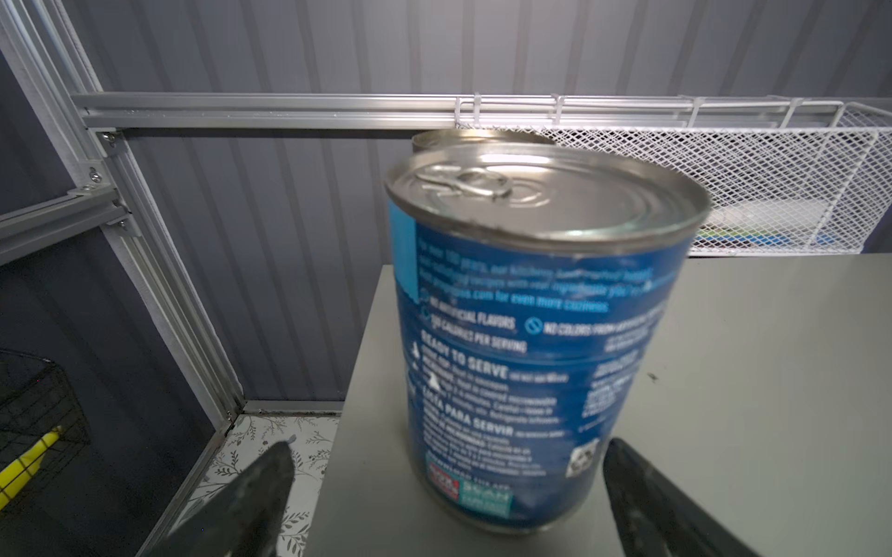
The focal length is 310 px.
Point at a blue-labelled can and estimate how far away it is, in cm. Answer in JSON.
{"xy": [559, 283], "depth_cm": 6.2}
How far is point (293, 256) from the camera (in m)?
0.46
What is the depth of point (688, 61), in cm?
33.0
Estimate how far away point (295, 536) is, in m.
0.41
